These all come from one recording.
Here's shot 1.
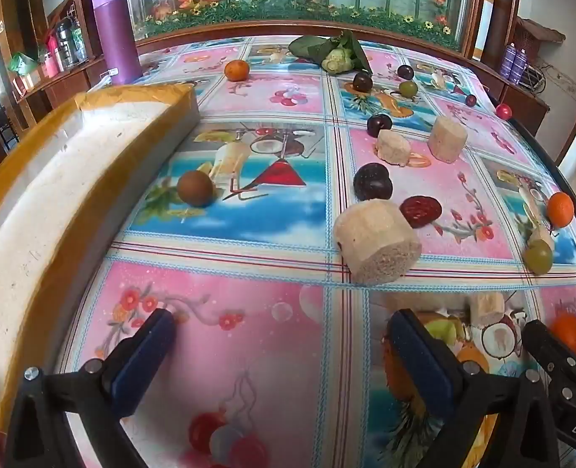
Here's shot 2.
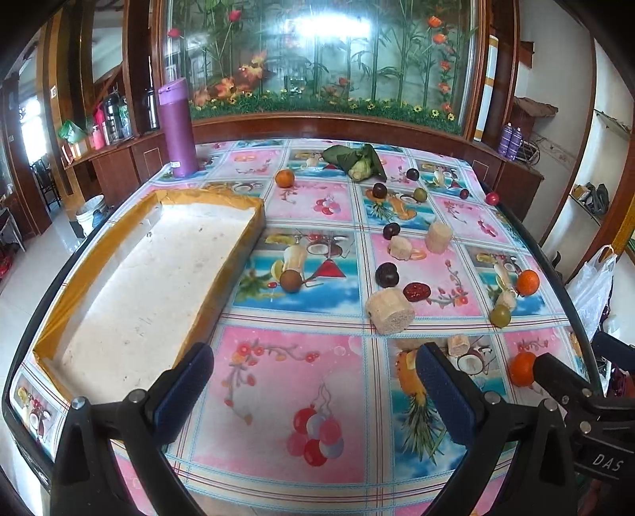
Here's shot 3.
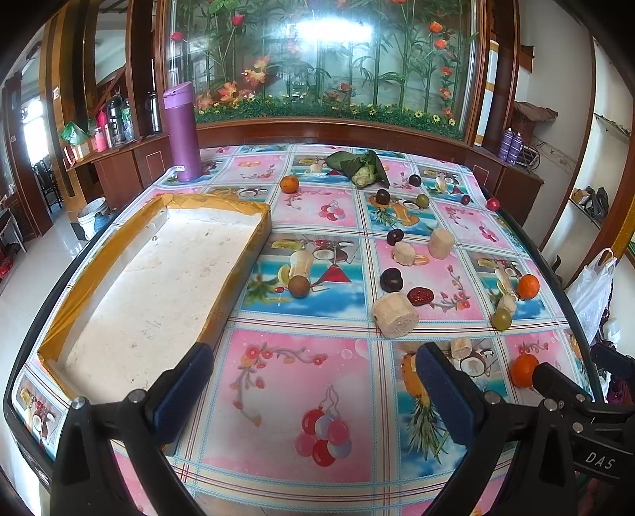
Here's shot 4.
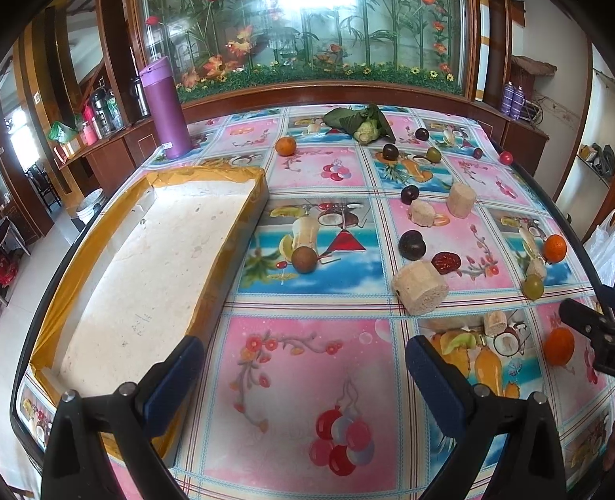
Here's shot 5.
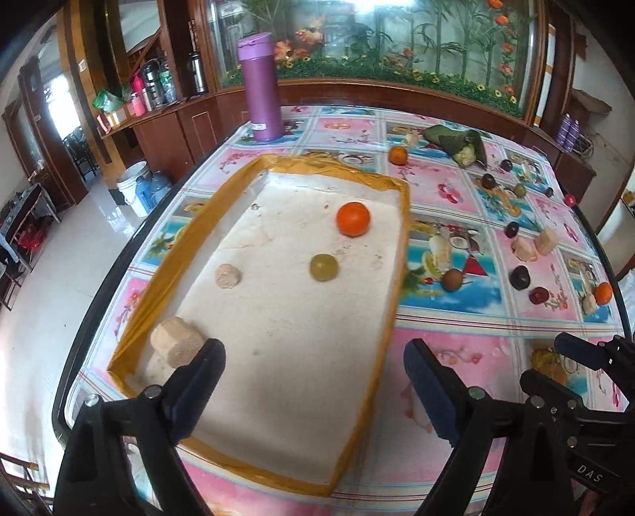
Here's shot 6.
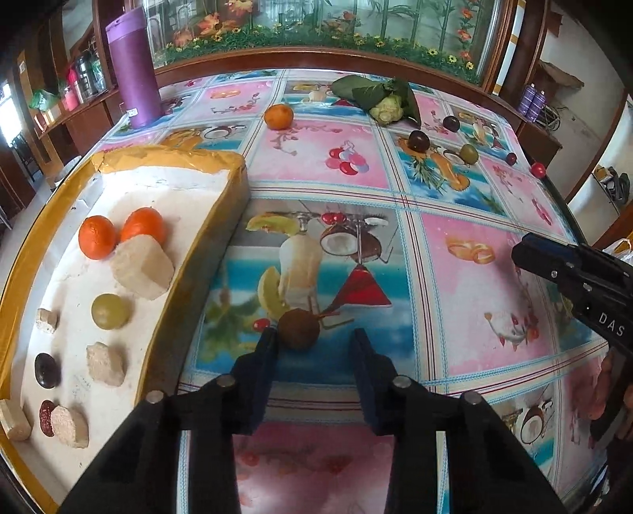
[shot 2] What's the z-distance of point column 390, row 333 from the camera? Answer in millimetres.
205 millimetres
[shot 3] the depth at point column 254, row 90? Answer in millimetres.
1014 millimetres
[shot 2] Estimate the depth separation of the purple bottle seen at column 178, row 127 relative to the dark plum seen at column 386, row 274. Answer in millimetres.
138 millimetres
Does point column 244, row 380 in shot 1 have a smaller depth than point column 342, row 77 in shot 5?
yes
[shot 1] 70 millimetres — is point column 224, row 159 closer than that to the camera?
no
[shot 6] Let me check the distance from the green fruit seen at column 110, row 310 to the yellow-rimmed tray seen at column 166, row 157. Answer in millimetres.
125 millimetres
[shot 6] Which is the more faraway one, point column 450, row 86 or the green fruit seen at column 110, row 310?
point column 450, row 86
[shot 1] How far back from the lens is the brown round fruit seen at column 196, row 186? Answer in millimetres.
143 millimetres
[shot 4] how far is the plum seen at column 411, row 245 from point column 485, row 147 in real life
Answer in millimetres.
426 millimetres
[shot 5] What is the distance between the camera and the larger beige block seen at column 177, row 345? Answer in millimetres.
157 millimetres
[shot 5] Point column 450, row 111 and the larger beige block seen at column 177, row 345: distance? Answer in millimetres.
1383 millimetres
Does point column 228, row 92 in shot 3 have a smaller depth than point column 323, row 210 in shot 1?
no
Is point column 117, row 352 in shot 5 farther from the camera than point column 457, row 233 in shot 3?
no
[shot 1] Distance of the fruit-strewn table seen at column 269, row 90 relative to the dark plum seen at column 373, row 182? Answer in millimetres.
194 millimetres
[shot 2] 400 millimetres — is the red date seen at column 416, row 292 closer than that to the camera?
yes
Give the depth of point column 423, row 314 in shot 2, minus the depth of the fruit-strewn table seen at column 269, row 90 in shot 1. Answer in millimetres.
-41 millimetres
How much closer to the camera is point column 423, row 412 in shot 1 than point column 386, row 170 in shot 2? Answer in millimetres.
389 millimetres
